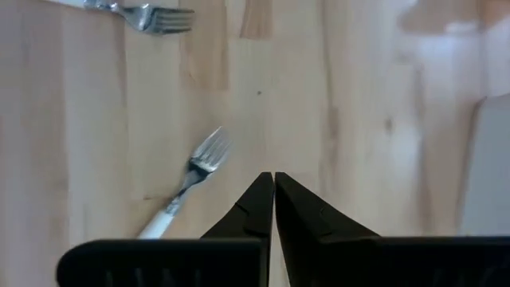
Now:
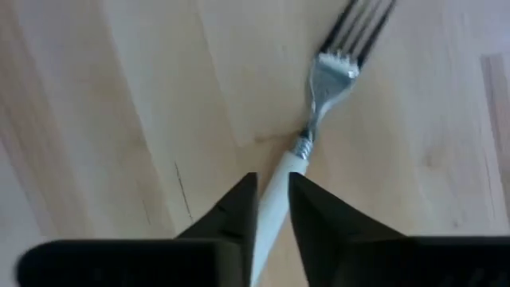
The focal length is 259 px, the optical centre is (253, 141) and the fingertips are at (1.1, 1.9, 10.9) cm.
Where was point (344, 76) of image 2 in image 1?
[205, 170]
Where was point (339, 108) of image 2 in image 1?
[198, 189]
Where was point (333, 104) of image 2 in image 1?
[195, 186]
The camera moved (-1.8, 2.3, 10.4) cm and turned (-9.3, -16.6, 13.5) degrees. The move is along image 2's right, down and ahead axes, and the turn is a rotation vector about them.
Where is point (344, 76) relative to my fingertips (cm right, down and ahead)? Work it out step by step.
Match in image 1: (205, 170)
Lens distortion: small
Without the rotation = (205, 170) rotated by (9.3, 16.6, -13.5) degrees = (283, 129)
Shift in x = 283 - 344 = -61 px
Pixels from centre = 283 - 253 = 30 px
Depth = (focal length * move right - pixels from centre * move ahead) / shift = (259 * (-1.8) - 30 * 10.4) / (-61) = (-466.2 - 312) / (-61) = -778.2 / (-61) = 12.8 cm
Right of the camera = (x - centre x) * depth / focal length = (344 - 253) * 12.8 / 259 = 4.5 cm
Down from the camera = (y - centre y) * depth / focal length = (76 - 141) * 12.8 / 259 = -3.2 cm
Offset = (right, down, depth) - fingertips = (4.5, -3.2, 12.8) - (1.1, 1.9, 10.9) = (3.4, -5.1, 1.9) cm
Between the fingers? no
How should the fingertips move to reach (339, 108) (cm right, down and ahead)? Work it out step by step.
Match in image 1: (198, 189)
Lens distortion: small
Without the rotation = (198, 189) rotated by (9.3, 16.6, -13.5) degrees = (281, 149)
Shift in x = 281 - 339 = -58 px
Pixels from centre = 281 - 253 = 28 px
Depth = (focal length * move right - pixels from centre * move ahead) / shift = (259 * (-1.8) - 28 * 10.4) / (-58) = (-466.2 - 291.2) / (-58) = -757.4 / (-58) = 13.1 cm
Right of the camera = (x - centre x) * depth / focal length = (339 - 253) * 13.1 / 259 = 4.3 cm
Down from the camera = (y - centre y) * depth / focal length = (108 - 141) * 13.1 / 259 = -1.7 cm
Offset = (right, down, depth) - fingertips = (4.3, -1.7, 13.1) - (1.1, 1.9, 10.9) = (3.2, -3.6, 2.2) cm
Between the fingers? no
